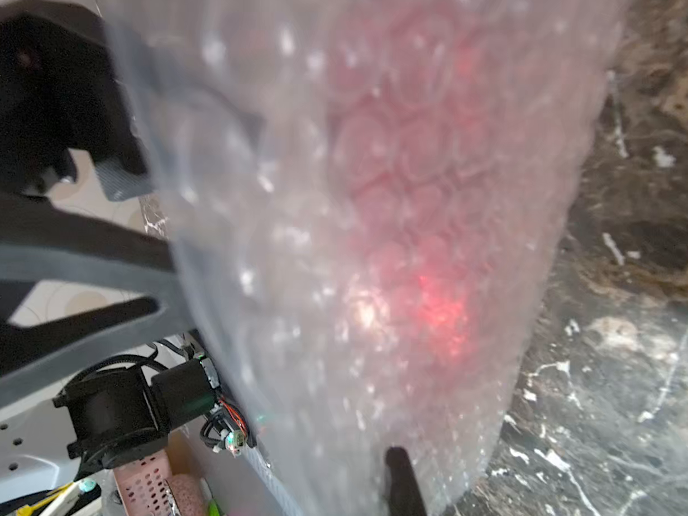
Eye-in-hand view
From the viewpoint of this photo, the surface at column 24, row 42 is one hundred thirty-one millimetres away.
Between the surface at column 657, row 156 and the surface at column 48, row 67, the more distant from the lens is the surface at column 48, row 67.
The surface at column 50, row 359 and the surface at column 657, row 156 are one hundred sixty-seven millimetres apart.
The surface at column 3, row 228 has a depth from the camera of seventy-nine millimetres.
